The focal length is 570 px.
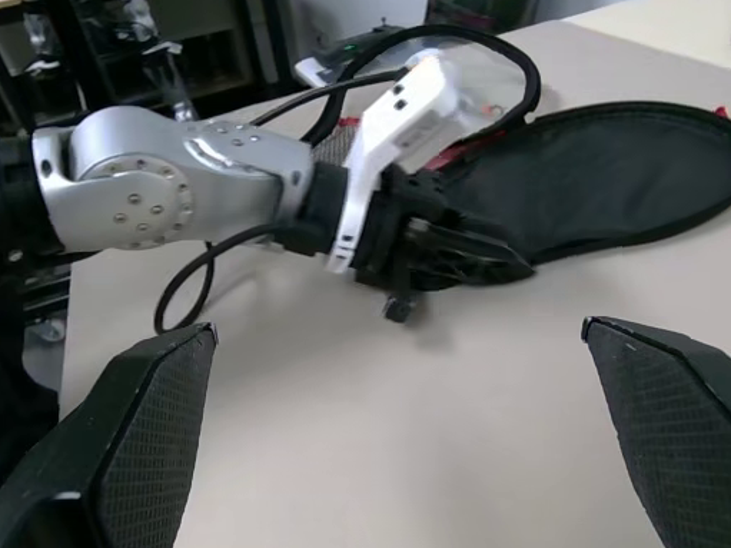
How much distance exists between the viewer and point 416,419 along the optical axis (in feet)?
0.852

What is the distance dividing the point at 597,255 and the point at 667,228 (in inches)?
1.65

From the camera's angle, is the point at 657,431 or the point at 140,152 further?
the point at 140,152

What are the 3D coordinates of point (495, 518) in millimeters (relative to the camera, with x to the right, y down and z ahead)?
(50, 95, 215)

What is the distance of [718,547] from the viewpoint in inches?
2.70

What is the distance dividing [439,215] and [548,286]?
0.077 m

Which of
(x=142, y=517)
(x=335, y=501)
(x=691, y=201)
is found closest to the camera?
(x=142, y=517)

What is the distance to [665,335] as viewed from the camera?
0.086m

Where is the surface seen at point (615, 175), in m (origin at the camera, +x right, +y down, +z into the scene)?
(0.173, -0.068, 0.398)

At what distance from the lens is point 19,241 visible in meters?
0.260

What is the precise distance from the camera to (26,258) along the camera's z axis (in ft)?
0.885

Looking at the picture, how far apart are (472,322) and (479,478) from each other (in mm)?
98

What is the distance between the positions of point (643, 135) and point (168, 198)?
1.162 feet

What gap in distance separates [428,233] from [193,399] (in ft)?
0.722

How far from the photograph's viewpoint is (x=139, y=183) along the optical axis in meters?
0.252

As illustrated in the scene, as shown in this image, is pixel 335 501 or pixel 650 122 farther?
pixel 650 122

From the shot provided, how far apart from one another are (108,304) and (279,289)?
11.4cm

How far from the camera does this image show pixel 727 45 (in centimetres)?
57.6

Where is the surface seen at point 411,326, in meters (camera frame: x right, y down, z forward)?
(0.025, 0.029, 0.311)

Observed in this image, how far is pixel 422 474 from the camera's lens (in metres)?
0.235

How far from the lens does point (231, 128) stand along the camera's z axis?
0.287 m

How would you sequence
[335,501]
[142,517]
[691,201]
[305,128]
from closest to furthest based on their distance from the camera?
[142,517], [335,501], [691,201], [305,128]

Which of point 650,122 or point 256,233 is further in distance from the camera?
point 650,122
